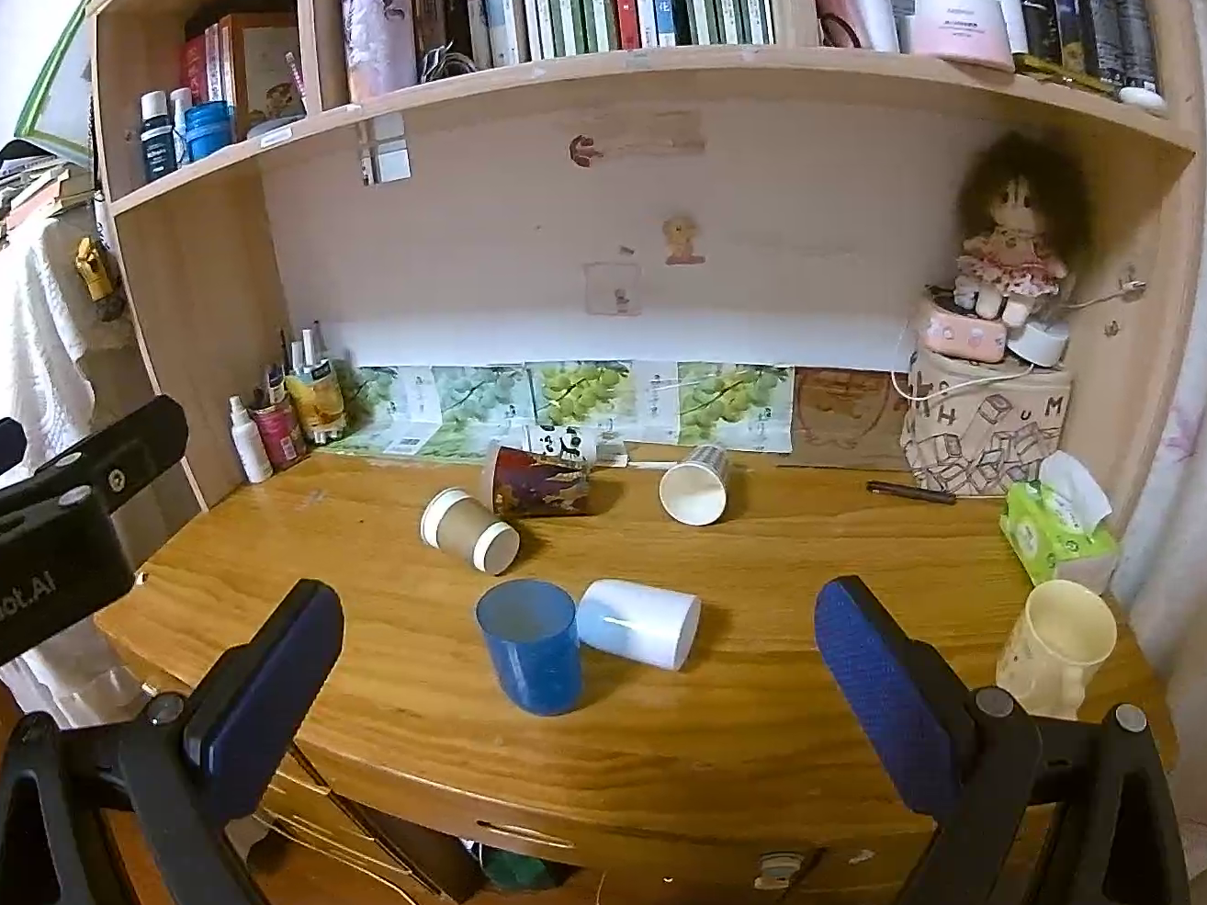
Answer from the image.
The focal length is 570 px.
From the viewpoint of someone looking back toward the camera, is the green tissue pack right of the tan paper cup at 469,526?
=> No
Measured horizontally, which is nearer the right border of the photo: the green tissue pack or the white paper cup at 694,484?
=> The green tissue pack
If this image were displayed normally, would the pen holder at 288,413 show up on the left or right half?
=> Left
